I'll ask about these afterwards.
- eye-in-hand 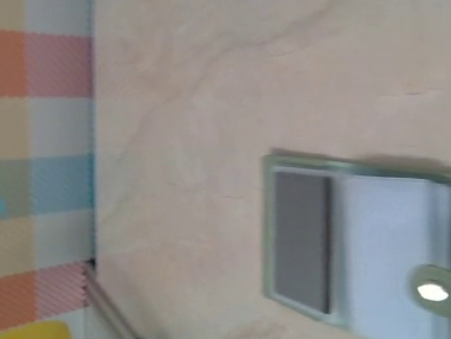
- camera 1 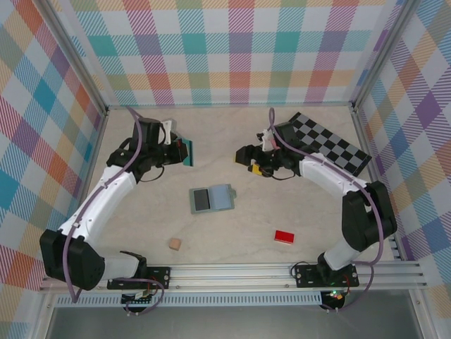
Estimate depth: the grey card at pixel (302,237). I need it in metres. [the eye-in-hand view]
0.30
